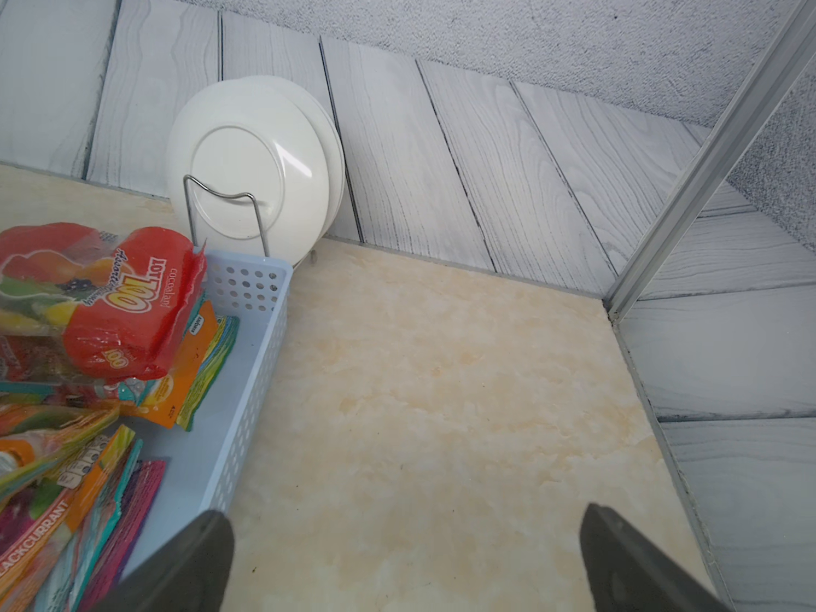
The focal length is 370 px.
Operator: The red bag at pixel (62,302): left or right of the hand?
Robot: I'd say left.
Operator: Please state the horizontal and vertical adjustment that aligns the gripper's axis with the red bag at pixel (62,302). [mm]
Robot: You'd move 247 millimeters left and 26 millimeters down.
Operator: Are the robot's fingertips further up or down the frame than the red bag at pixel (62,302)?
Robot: The robot's fingertips are further down in the frame.
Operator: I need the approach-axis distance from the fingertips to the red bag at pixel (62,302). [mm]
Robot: The red bag at pixel (62,302): 169 millimeters.
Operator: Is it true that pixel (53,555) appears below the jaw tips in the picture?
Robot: Yes.
